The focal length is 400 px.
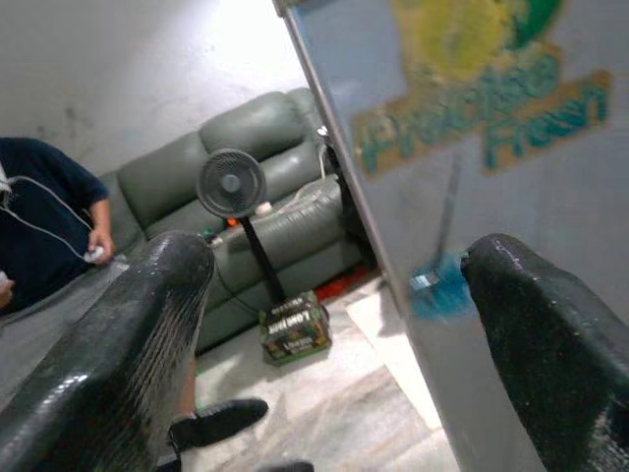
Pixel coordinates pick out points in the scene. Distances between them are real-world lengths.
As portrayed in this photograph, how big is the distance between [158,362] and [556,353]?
6.8 cm

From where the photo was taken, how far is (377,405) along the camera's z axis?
45.07 inches

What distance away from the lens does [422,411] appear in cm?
106.6

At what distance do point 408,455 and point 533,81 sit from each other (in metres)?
0.966

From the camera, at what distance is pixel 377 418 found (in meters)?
1.108

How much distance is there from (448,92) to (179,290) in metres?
0.257

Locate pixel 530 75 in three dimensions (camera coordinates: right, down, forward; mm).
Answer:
(151, -108, 275)

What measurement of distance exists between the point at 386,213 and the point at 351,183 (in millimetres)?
35

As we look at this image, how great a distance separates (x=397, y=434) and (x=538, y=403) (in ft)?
3.618

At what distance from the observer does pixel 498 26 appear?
263 mm

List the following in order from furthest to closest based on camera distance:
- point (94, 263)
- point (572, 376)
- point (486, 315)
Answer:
1. point (94, 263)
2. point (486, 315)
3. point (572, 376)

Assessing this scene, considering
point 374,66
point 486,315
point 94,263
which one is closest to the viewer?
point 486,315

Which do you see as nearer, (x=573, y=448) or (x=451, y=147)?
(x=573, y=448)

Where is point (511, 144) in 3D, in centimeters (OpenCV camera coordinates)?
(14.5, -6.4, 29.0)

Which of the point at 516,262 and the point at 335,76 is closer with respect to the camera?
the point at 516,262

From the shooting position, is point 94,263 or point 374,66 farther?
point 94,263

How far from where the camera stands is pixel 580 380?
0.062m

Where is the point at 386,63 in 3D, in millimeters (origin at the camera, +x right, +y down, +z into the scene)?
(49, -114, 268)

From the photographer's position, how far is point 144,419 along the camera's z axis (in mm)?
64

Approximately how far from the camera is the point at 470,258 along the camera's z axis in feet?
0.331

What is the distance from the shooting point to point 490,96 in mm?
279

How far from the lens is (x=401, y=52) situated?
0.266 m
